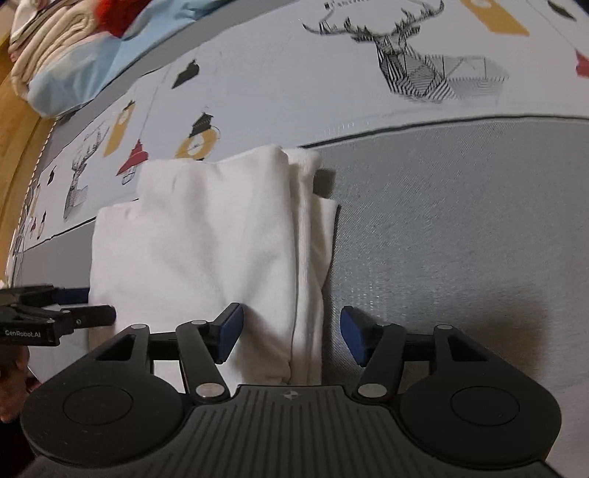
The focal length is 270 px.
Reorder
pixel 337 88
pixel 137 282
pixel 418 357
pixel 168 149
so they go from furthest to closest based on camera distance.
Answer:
1. pixel 168 149
2. pixel 337 88
3. pixel 137 282
4. pixel 418 357

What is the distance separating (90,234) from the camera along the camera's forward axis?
1.141 feet

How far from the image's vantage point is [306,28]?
0.275 m

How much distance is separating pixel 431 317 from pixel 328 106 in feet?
0.620

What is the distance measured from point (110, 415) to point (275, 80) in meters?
0.308

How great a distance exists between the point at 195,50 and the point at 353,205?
1.420 ft

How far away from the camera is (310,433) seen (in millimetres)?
45

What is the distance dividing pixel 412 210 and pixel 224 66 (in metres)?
0.322

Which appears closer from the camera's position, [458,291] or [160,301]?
[458,291]

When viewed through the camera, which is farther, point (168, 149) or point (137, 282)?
point (168, 149)

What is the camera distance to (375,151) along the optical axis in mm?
192

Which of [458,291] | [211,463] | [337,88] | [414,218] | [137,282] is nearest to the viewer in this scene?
[211,463]

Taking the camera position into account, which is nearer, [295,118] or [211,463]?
[211,463]

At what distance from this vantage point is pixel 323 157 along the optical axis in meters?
0.208

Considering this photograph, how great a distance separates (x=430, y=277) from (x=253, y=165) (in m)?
0.127

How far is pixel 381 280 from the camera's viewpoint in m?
0.166

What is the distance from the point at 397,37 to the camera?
0.215 m

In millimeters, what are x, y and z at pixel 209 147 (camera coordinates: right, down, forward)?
(-86, -103, 272)

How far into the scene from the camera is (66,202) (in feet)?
1.466

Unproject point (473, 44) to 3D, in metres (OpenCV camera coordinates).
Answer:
(0.184, -0.204, 0.176)

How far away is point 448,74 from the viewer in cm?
18.1

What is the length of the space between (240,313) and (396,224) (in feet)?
0.365

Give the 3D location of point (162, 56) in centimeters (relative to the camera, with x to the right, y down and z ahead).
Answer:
(-28.0, -41.5, 45.3)
